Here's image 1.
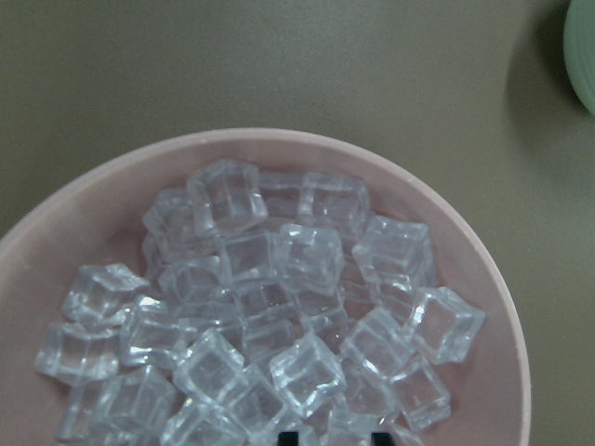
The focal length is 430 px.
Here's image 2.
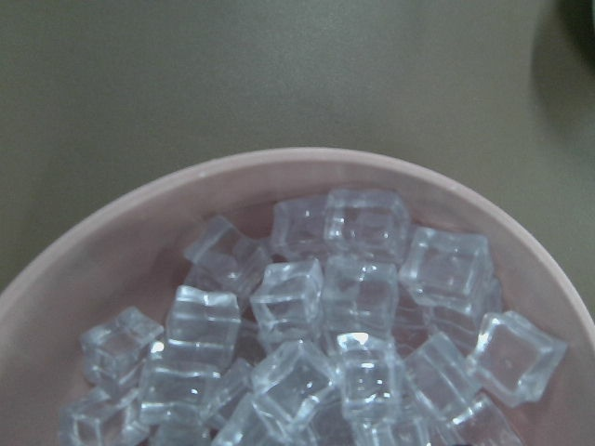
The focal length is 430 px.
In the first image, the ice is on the right.
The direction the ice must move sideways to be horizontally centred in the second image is right.
